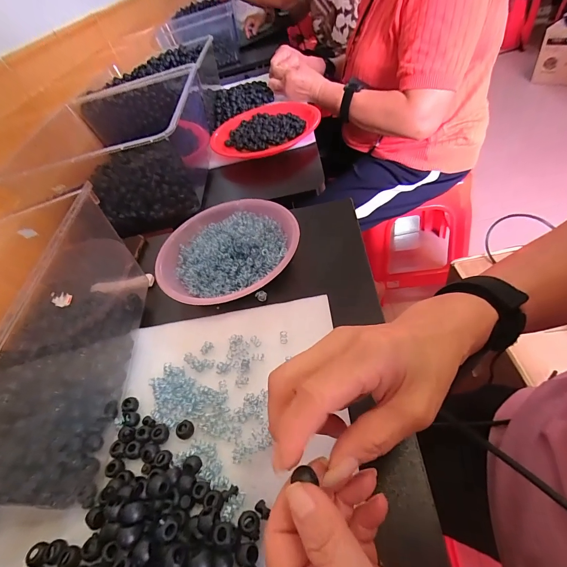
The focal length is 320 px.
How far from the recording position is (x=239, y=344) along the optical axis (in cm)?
34.2

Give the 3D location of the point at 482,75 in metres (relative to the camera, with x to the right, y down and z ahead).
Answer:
(0.447, -0.468, 0.717)

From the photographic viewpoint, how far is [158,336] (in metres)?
0.375

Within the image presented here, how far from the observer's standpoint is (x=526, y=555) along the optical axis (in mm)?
264

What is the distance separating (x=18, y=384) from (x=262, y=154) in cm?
50.7

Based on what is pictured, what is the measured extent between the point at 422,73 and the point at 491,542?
78.0 centimetres

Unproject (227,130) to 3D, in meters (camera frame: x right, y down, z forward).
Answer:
(-0.128, -0.347, 0.724)

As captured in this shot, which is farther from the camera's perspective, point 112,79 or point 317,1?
point 317,1

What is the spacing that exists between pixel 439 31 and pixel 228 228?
55.5 cm

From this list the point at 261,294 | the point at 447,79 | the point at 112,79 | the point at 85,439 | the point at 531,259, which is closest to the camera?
the point at 531,259

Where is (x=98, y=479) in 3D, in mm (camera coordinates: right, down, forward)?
(-163, 173, 281)

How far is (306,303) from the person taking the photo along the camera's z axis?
0.361 m

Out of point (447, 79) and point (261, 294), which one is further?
point (447, 79)

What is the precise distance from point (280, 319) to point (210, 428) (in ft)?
0.417

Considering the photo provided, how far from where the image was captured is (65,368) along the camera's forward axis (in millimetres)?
351

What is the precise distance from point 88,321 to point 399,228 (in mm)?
1331

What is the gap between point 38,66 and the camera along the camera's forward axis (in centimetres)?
88.9

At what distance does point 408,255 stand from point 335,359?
134.4cm

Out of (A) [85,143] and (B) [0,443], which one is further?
(A) [85,143]

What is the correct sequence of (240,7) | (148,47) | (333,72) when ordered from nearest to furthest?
(333,72)
(148,47)
(240,7)

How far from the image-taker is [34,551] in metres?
0.252

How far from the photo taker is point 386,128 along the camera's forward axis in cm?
70.4

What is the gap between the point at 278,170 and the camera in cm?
63.0
